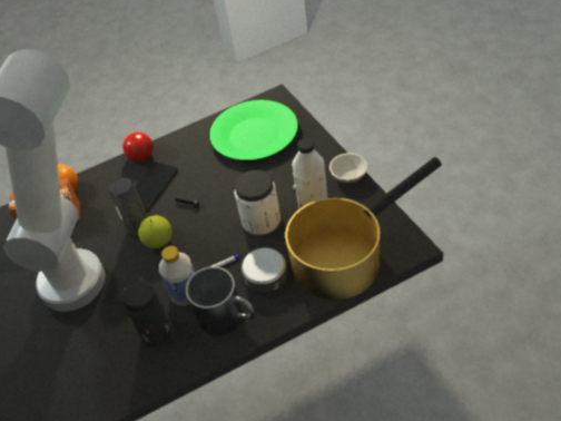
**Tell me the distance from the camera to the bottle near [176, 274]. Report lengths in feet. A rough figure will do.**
4 ft

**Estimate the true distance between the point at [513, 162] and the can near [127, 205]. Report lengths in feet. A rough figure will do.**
5 ft

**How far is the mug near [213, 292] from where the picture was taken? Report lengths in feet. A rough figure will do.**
4 ft

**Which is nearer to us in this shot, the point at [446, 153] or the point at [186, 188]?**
the point at [186, 188]

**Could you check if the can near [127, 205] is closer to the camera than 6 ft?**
yes

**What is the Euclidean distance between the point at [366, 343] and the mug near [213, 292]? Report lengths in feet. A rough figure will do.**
3 ft

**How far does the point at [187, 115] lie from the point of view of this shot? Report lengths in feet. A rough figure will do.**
9 ft

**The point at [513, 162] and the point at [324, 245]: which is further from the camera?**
the point at [513, 162]

